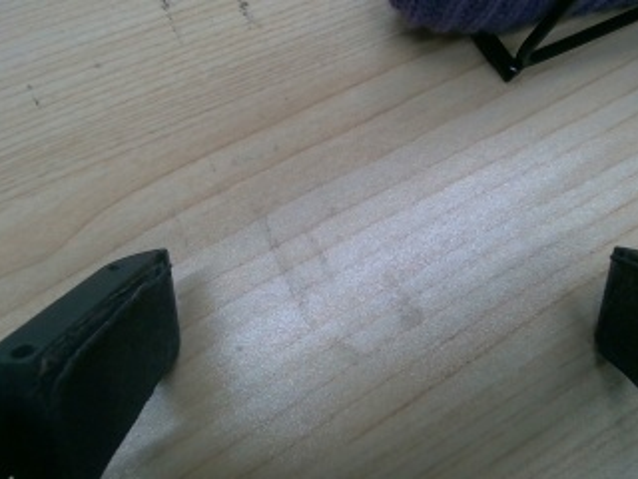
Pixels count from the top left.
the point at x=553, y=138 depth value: 4.5 in
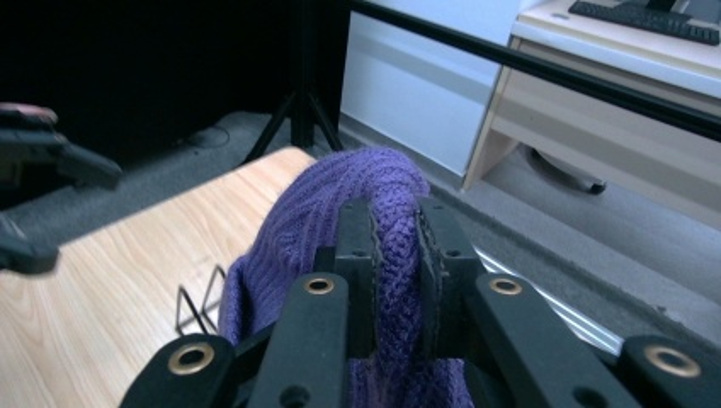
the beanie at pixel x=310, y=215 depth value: 5.6 in
